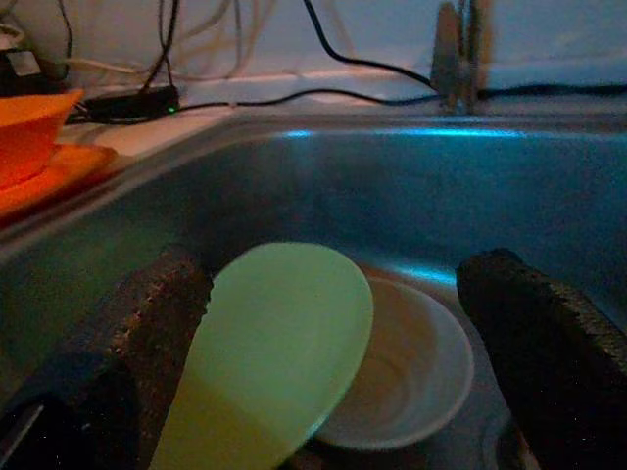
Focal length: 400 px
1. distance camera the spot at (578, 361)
Approximately 6.4 centimetres.
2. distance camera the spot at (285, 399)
Approximately 24.2 centimetres.
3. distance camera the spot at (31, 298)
Approximately 27.1 centimetres.
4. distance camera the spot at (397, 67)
Approximately 42.6 centimetres.
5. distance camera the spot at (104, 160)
Approximately 36.0 centimetres.
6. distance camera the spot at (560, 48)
Approximately 37.8 centimetres.
